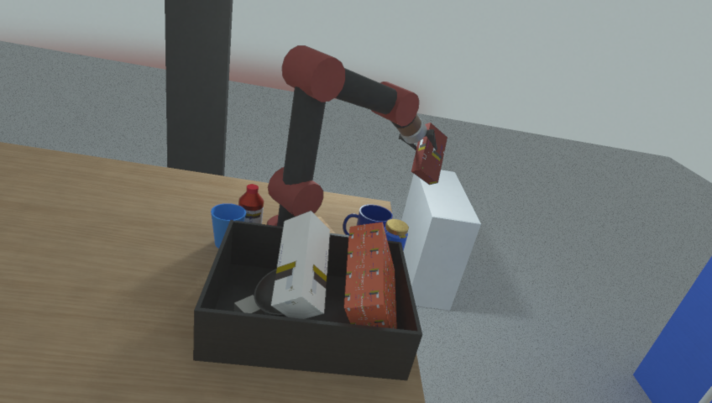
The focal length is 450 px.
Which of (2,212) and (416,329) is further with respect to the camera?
(2,212)

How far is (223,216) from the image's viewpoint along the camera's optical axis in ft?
3.75

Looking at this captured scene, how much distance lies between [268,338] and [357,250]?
0.24m

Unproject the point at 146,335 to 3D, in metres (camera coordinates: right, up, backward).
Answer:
(-0.394, -0.252, -0.850)

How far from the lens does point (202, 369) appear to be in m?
0.81

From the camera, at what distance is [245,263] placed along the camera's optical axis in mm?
1077

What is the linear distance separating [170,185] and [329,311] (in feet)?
2.21

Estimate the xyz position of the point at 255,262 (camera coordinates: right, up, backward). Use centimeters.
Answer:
(-23.9, -14.5, -107.7)

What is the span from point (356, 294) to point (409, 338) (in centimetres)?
12.4

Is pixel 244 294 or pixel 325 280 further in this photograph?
pixel 244 294

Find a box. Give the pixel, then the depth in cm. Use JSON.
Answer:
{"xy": [429, 157], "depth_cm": 148.2}

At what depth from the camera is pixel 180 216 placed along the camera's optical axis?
122.0 cm

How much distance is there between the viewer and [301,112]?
1.03 m

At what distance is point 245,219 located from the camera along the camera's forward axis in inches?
45.91

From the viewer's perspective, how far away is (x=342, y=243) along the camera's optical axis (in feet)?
3.48

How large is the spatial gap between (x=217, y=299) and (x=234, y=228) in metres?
0.16

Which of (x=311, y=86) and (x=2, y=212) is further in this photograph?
(x=2, y=212)

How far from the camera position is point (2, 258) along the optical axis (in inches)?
37.81
